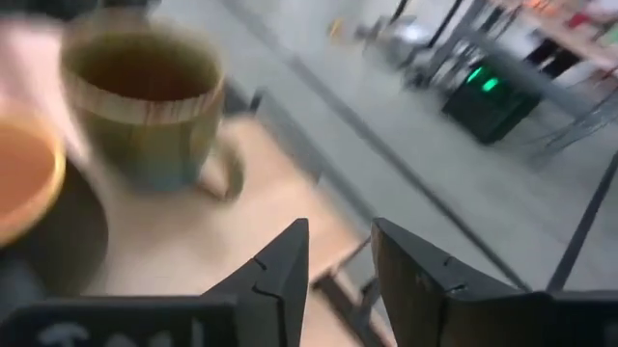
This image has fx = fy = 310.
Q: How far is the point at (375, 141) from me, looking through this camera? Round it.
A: It's roughly 212 cm from the lens.
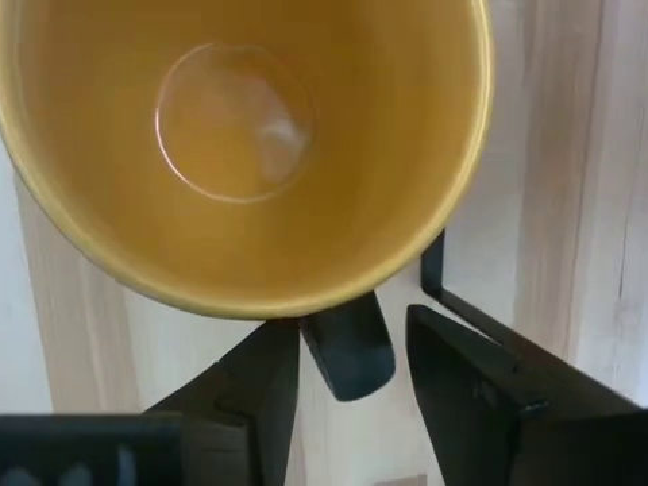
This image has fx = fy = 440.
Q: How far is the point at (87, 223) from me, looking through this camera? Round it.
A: It's roughly 8 cm from the lens.
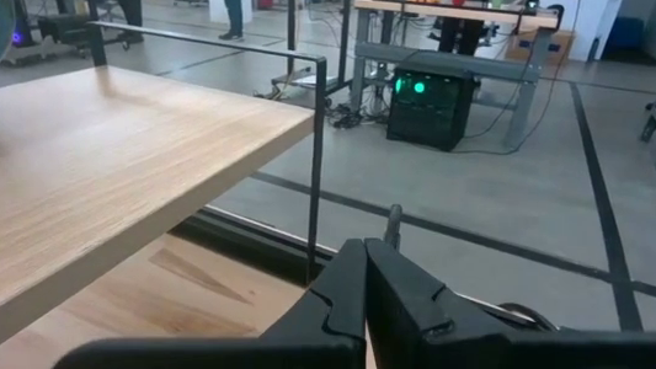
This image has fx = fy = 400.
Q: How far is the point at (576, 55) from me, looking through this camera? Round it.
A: It's roughly 514 cm from the lens.
